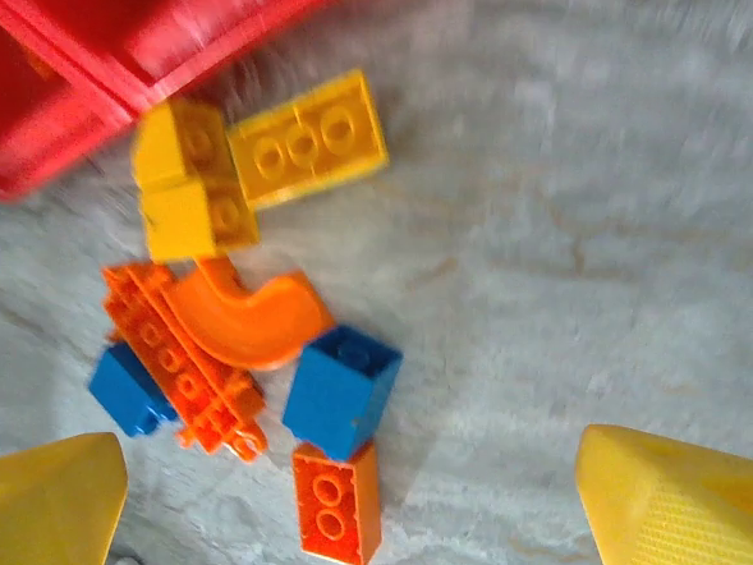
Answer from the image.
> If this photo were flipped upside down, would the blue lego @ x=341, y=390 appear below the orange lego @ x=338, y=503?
yes
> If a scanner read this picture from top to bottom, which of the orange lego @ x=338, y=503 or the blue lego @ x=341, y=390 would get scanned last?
the orange lego
